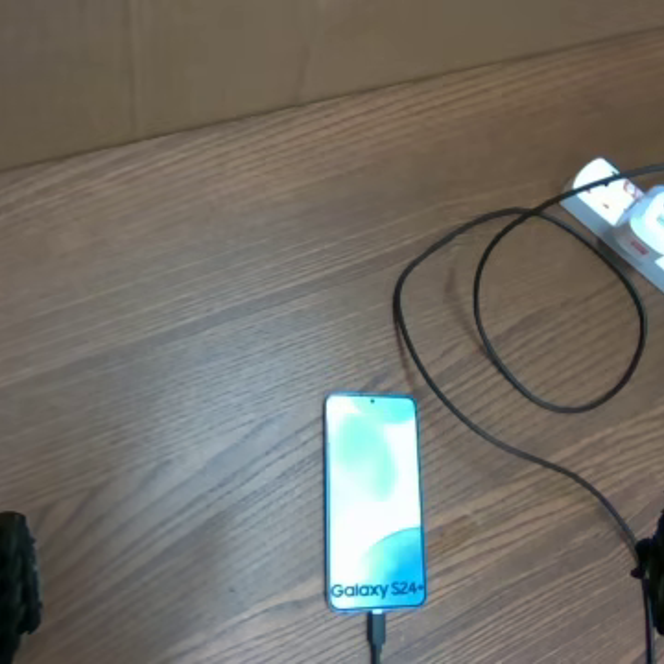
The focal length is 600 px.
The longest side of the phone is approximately sixteen centimetres.
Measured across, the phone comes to eight centimetres.
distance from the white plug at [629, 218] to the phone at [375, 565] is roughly thirty-eight centimetres
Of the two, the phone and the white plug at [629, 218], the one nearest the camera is the phone.
